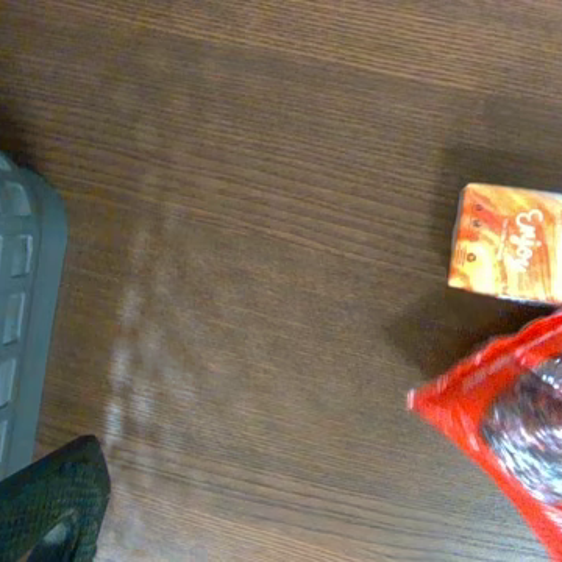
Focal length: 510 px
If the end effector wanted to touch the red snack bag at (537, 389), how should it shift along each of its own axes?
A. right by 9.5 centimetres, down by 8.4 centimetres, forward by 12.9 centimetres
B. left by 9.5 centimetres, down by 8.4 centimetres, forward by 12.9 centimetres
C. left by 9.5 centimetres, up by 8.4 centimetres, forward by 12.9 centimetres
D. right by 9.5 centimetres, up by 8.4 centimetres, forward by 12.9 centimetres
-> A
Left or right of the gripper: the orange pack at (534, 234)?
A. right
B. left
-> A
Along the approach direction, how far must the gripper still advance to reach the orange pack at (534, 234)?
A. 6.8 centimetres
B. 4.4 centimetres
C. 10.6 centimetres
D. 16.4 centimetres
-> D
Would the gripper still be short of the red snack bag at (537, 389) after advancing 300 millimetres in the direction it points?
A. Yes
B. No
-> B
